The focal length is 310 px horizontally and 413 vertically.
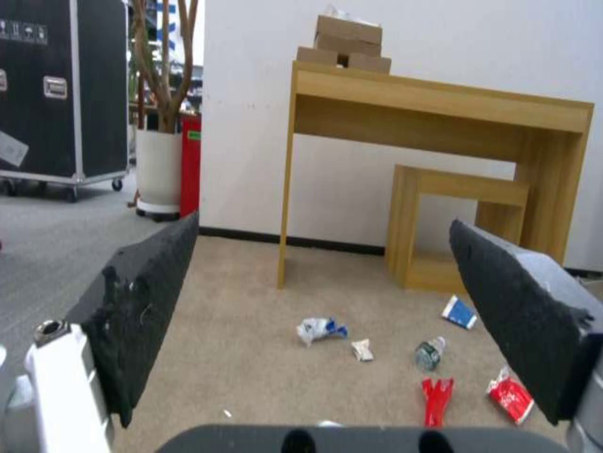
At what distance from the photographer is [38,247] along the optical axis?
5.111 ft

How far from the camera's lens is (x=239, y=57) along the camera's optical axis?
1907mm

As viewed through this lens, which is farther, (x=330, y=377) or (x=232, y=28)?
(x=232, y=28)

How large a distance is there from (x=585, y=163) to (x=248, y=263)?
230.2 cm

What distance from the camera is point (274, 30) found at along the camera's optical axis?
188.9 cm

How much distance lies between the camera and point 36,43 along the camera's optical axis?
2.115 meters

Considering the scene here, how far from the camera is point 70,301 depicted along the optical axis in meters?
1.153

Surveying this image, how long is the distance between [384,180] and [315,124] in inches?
25.09

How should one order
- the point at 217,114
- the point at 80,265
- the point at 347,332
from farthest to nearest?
the point at 217,114 > the point at 80,265 > the point at 347,332

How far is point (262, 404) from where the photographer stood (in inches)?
32.30

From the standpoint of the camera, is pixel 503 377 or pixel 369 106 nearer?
pixel 503 377

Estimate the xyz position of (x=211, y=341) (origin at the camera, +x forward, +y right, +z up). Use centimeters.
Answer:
(103.9, -30.3, -29.1)

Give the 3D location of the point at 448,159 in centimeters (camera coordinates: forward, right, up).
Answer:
(204.7, 99.9, 34.5)

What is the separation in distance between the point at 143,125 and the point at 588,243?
352.7 cm

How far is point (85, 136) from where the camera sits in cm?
231.1

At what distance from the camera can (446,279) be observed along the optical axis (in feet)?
5.369

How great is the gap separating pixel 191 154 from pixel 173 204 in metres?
0.328

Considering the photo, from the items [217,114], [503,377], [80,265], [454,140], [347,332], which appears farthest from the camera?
[217,114]

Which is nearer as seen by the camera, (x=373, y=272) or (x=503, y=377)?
(x=503, y=377)

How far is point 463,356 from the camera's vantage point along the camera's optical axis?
1.124 metres

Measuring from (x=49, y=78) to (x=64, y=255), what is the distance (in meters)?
1.280

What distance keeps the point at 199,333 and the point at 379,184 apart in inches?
55.33

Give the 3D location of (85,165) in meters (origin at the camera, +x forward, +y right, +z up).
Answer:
(2.349, -1.672, 0.364)
